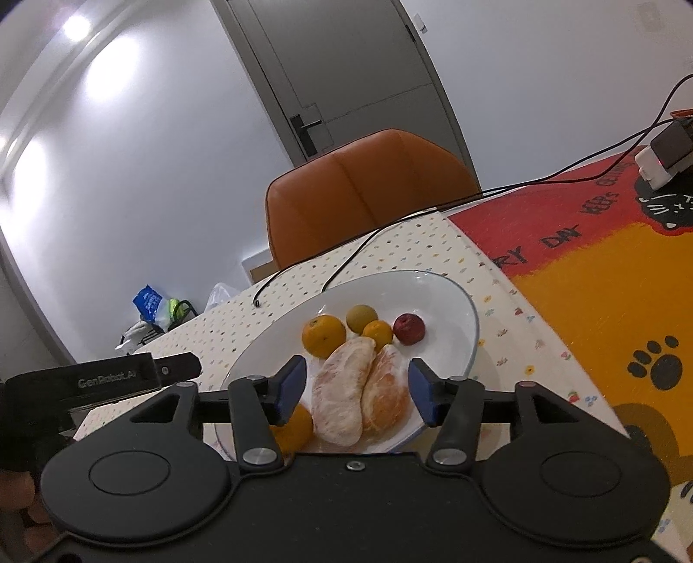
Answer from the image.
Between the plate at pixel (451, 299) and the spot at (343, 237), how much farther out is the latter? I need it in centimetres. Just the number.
44.3
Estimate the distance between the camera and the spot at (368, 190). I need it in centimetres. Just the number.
70.9
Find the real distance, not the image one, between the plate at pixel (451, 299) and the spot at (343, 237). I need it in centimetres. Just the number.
46.7
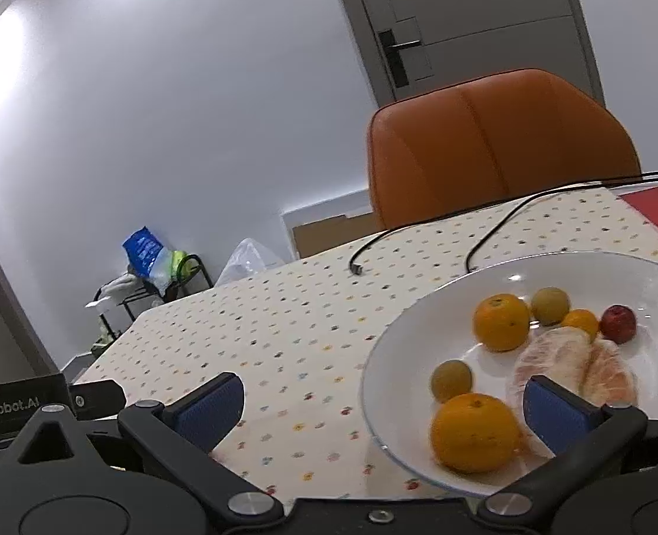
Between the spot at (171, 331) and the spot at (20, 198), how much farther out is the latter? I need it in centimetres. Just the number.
159.8
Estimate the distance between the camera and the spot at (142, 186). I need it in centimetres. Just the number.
196.1
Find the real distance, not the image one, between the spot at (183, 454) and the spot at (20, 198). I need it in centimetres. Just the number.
281.9
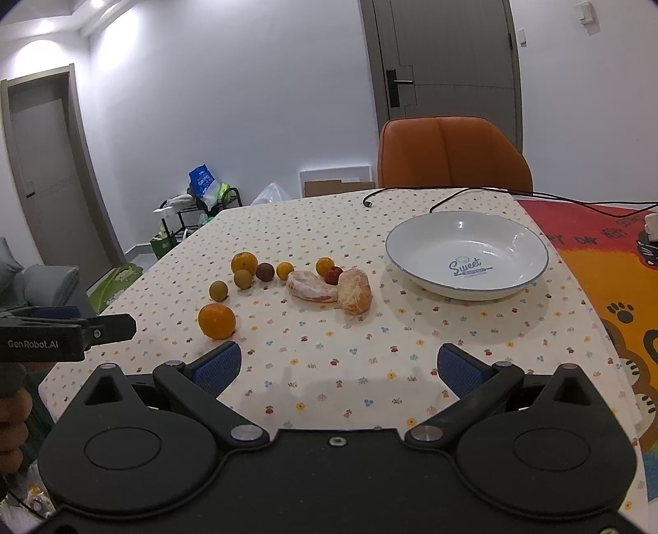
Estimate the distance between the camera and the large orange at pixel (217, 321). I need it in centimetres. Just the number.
31.1
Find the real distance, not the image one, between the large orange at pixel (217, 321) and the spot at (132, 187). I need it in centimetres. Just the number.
263.8
